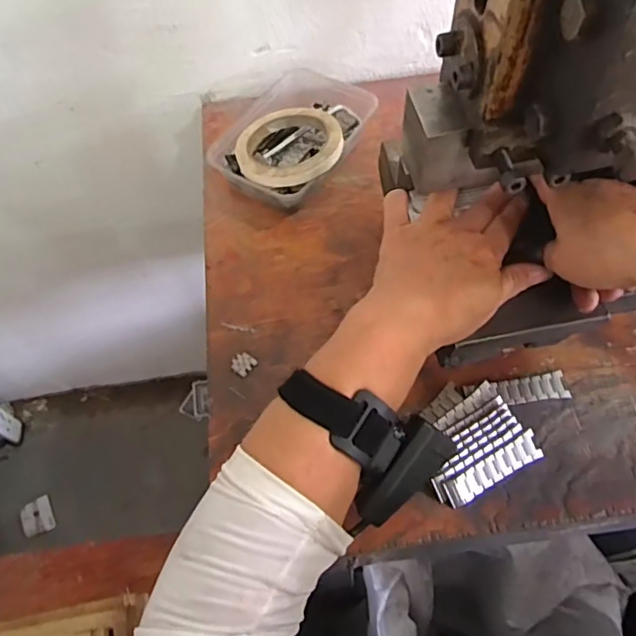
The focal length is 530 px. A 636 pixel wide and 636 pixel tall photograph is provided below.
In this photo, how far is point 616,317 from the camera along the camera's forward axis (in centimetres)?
44.7

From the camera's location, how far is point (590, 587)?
72.0 cm

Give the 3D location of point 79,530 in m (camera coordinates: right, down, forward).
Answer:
(-0.488, 0.436, 1.090)

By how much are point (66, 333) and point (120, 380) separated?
0.166m

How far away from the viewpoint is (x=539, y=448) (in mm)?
397

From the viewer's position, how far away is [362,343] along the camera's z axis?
304 mm

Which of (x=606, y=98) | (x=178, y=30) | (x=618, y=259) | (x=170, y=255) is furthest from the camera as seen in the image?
(x=170, y=255)

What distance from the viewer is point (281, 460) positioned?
280mm

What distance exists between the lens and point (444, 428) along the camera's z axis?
405mm

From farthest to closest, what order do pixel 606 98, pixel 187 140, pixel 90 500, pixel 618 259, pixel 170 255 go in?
1. pixel 90 500
2. pixel 170 255
3. pixel 187 140
4. pixel 618 259
5. pixel 606 98

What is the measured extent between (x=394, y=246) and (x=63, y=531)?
3.416 feet

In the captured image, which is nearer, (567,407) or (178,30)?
(567,407)

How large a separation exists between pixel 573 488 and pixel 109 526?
99.1cm

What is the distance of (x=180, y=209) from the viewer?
2.521 feet

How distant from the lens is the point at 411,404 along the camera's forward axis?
417 mm

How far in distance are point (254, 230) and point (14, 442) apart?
36.36 inches

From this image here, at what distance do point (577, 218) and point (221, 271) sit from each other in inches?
12.12

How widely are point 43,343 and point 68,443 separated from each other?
0.253m

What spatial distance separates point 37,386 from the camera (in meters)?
1.133

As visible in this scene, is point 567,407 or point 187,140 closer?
point 567,407

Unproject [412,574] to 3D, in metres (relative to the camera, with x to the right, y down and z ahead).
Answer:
(0.127, 0.344, 0.712)

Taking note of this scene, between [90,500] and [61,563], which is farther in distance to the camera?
[90,500]

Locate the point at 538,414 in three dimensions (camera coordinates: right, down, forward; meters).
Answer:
(0.170, 0.074, 0.411)
